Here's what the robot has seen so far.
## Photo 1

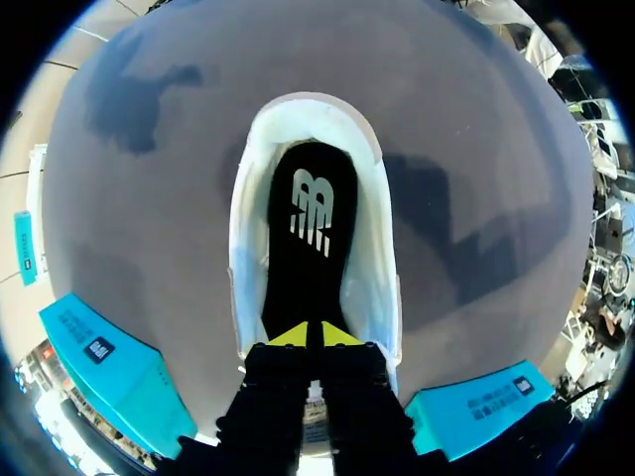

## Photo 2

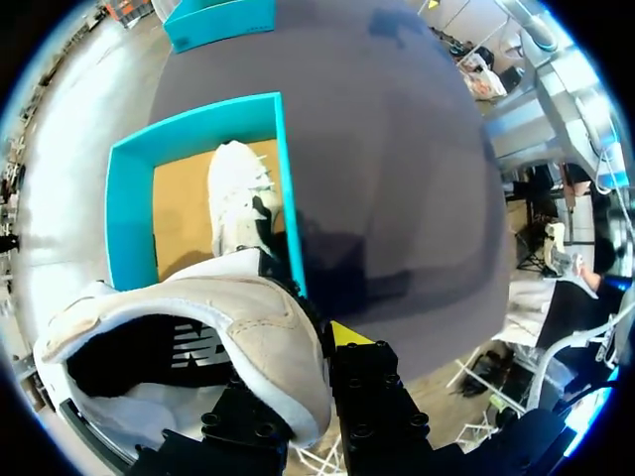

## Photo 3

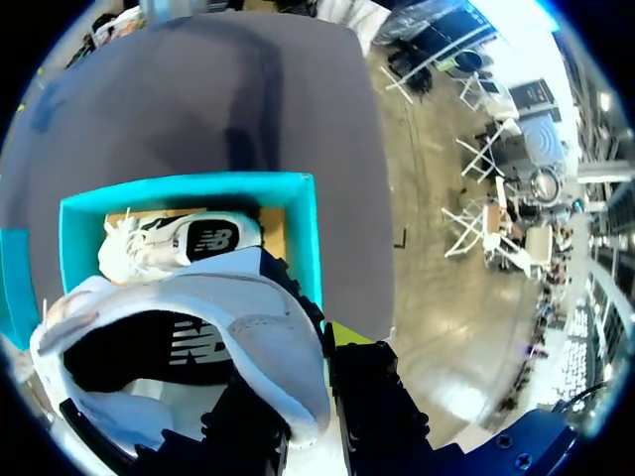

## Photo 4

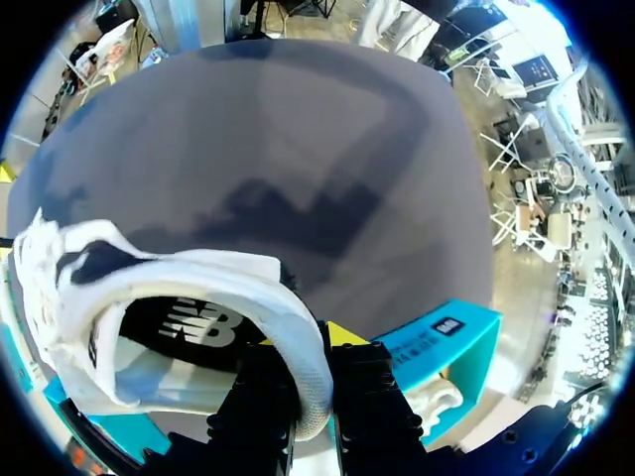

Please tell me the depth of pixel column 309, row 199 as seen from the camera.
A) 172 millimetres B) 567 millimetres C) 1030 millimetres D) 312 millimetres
D)
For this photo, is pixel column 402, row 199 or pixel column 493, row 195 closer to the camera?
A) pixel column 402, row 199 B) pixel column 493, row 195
A)
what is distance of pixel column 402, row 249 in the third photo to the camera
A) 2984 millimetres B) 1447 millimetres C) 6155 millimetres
B)
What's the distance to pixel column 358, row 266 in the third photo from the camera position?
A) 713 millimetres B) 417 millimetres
B)
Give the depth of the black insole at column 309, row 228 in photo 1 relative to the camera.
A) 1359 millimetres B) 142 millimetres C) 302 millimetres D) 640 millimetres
B)
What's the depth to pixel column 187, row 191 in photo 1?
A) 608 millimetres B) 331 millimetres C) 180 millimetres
C)
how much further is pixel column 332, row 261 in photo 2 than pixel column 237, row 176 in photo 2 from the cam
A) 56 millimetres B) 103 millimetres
B)
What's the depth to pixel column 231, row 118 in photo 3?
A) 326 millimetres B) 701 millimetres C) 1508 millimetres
A)
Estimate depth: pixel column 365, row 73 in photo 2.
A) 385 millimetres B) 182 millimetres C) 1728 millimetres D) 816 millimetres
A)
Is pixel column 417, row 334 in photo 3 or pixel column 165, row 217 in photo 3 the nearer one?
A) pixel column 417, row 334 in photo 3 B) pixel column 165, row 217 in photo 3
B)
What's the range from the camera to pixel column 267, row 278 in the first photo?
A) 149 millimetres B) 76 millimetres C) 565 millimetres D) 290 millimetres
A)
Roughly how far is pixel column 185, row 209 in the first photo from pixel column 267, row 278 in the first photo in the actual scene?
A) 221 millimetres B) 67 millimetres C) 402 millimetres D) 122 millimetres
D)
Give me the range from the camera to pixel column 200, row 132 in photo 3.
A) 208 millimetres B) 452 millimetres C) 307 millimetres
C)
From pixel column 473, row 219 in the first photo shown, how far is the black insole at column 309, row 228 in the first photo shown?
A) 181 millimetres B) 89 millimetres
A)
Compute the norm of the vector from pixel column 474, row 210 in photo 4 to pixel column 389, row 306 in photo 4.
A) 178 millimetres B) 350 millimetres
B)
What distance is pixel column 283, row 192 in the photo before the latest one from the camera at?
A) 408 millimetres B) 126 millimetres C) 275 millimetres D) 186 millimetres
C)
